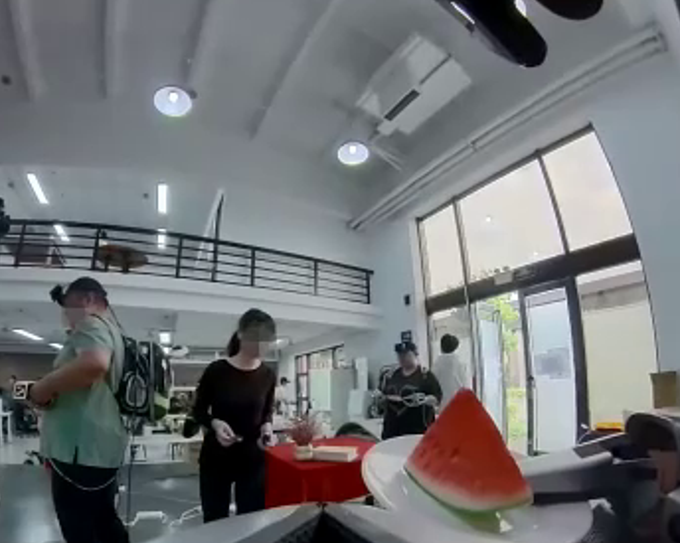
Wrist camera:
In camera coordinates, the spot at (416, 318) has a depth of 5.36 meters.
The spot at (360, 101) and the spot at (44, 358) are 8.23 meters apart.
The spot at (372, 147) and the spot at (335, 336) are 4.05 meters apart.
